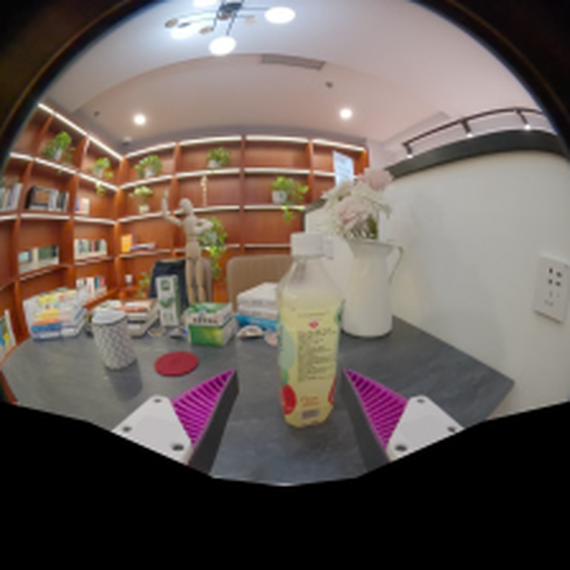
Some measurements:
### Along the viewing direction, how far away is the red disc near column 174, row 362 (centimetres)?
approximately 36.4 centimetres

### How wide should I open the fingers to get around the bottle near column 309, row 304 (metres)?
approximately 0.056 metres

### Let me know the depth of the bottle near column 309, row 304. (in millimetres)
approximately 188 millimetres

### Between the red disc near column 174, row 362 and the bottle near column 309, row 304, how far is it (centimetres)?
approximately 31.9 centimetres

